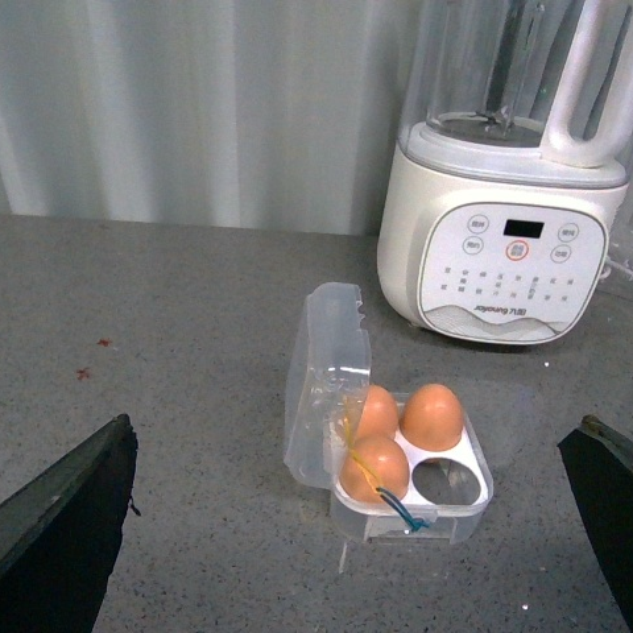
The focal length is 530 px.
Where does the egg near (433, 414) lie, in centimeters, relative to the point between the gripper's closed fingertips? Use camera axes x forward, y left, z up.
24.3, -7.6, -3.8

